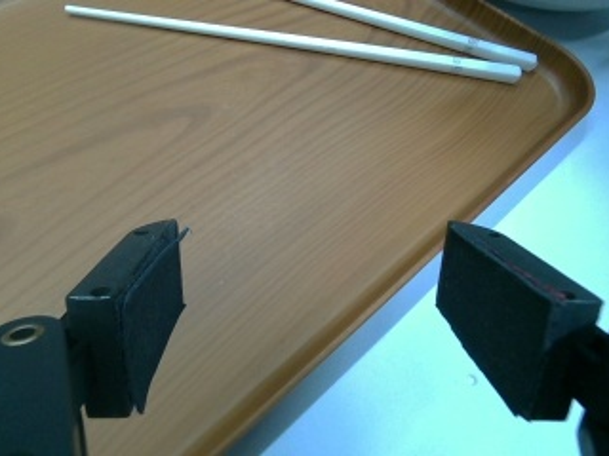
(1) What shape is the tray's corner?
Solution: The tray's corner is rounded.
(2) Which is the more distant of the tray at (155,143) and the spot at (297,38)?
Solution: the spot at (297,38)
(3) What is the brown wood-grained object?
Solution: A tray
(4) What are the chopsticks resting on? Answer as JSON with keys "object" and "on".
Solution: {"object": "chopsticks", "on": "tray"}
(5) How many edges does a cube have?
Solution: 12 edges
